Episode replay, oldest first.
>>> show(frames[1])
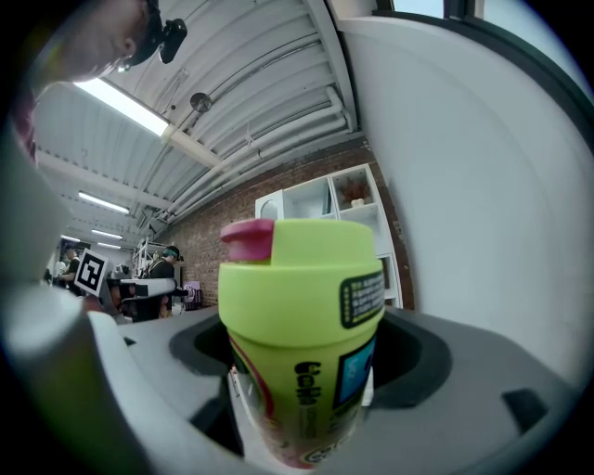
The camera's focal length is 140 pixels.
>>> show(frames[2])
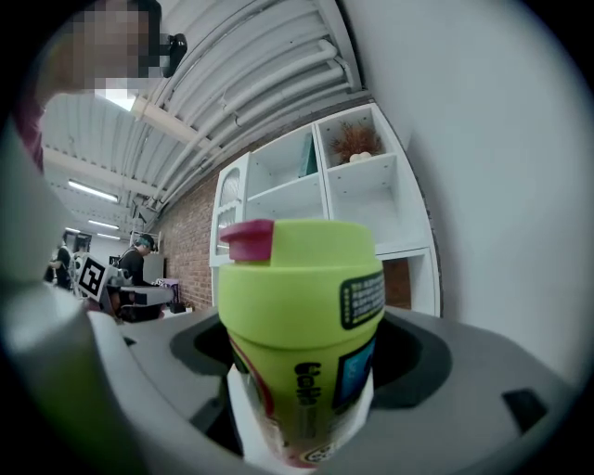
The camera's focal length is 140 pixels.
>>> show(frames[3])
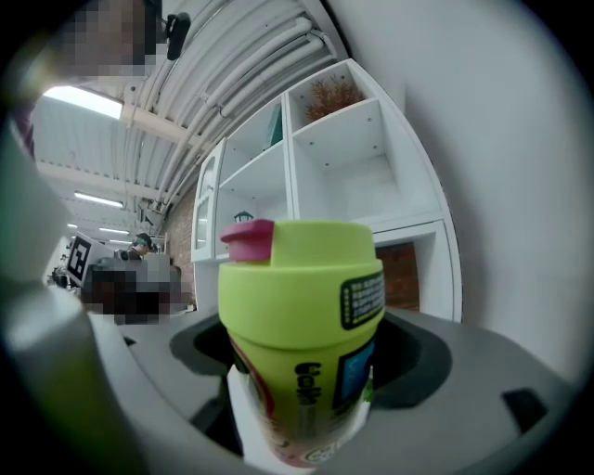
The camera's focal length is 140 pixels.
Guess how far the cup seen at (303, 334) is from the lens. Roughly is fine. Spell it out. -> four centimetres
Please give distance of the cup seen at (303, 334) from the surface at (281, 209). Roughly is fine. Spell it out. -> sixty-six centimetres
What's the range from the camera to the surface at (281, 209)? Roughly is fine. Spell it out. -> sixty-eight centimetres
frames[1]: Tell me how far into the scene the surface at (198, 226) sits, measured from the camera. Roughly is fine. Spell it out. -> two hundred twenty-nine centimetres
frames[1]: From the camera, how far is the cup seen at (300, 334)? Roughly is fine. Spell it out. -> four centimetres
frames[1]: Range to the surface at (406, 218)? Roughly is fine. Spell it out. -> eighty-six centimetres
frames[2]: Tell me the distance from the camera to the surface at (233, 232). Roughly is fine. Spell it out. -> six centimetres
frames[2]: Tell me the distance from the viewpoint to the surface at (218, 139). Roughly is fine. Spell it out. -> one hundred seventeen centimetres
